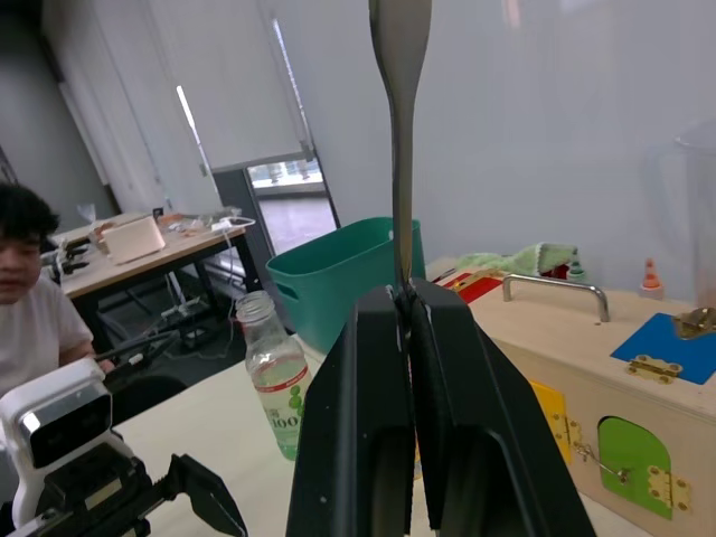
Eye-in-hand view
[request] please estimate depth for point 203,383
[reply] About 73.6 cm.
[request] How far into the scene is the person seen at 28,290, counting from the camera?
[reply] About 94.7 cm.
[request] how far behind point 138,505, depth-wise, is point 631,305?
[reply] About 9.4 cm.
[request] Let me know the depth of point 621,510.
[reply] About 33.7 cm.
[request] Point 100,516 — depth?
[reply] About 26.3 cm.
